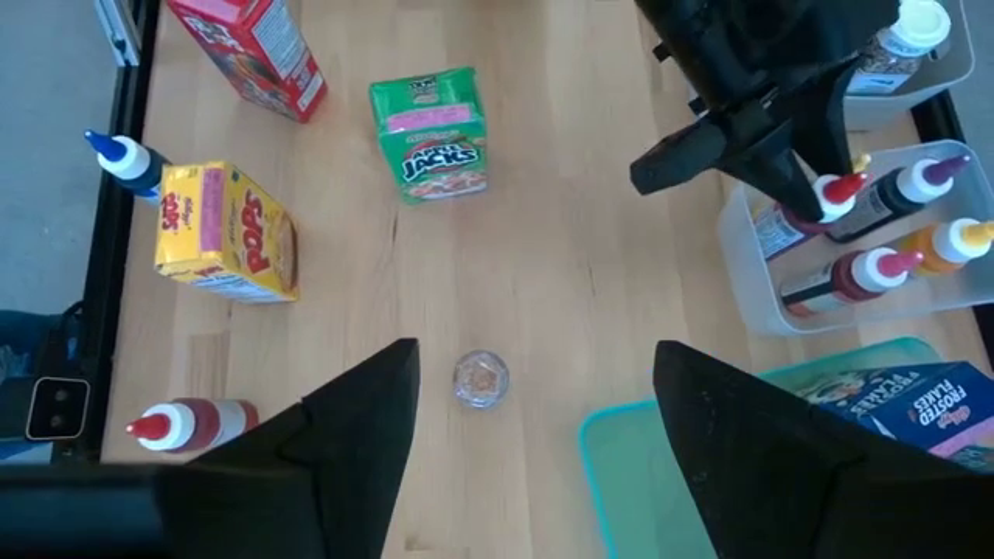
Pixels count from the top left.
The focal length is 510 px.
<question>Is the small jar more than 2.4 cm wide from edge to edge?
[1] No
[2] Yes</question>
<answer>2</answer>
<question>Express, in the camera's frame, the shift needed to bring the small jar seen at (480, 378) to the location of the green tray seen at (623, 451): left/right, up/down, forward/back.
[1] right: 10.9 cm, down: 6.5 cm, forward: 4.0 cm
[2] left: 10.9 cm, up: 6.5 cm, forward: 4.0 cm
[3] left: 10.9 cm, down: 6.5 cm, forward: 4.0 cm
[4] right: 10.9 cm, up: 6.5 cm, forward: 4.0 cm</question>
<answer>1</answer>
